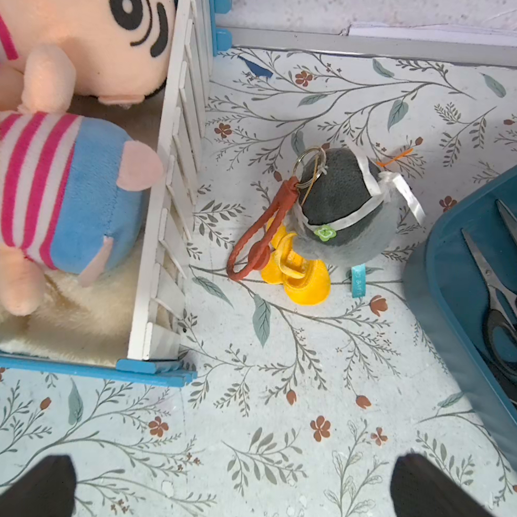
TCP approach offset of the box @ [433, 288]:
5.5 in
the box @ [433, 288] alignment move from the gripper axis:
Right 4.9 in, then down 0.9 in
